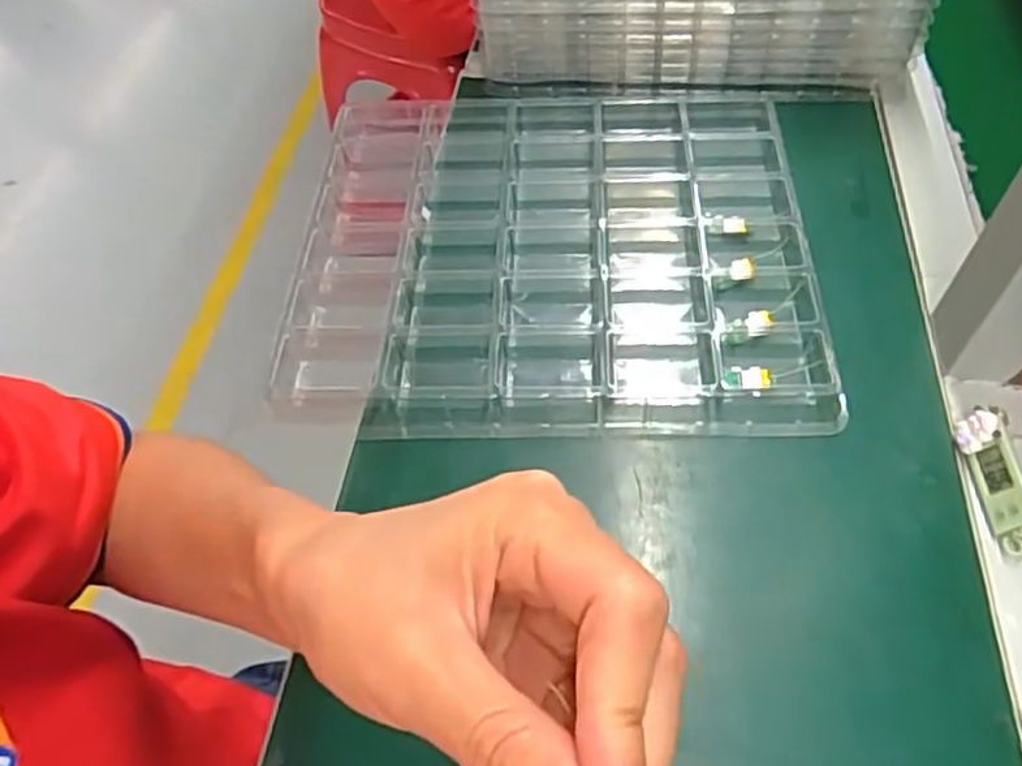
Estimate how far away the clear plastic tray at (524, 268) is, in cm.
48.3
